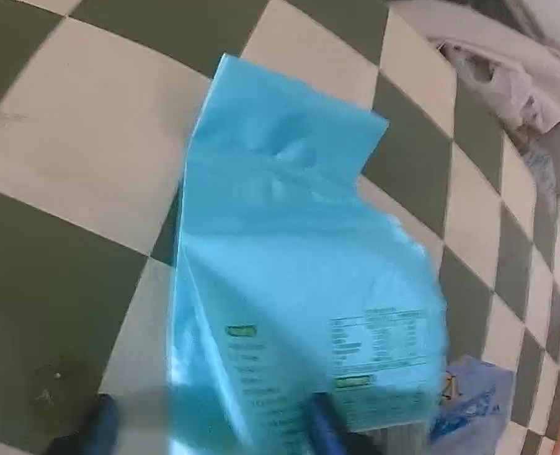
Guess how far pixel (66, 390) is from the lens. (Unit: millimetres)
107 mm.
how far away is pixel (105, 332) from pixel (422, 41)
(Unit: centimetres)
31.6 cm.
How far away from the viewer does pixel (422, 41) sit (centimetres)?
28.2 cm.
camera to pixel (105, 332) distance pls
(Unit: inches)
4.7 in.
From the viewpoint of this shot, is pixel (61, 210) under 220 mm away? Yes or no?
Yes.
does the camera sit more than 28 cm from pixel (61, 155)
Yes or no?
No.
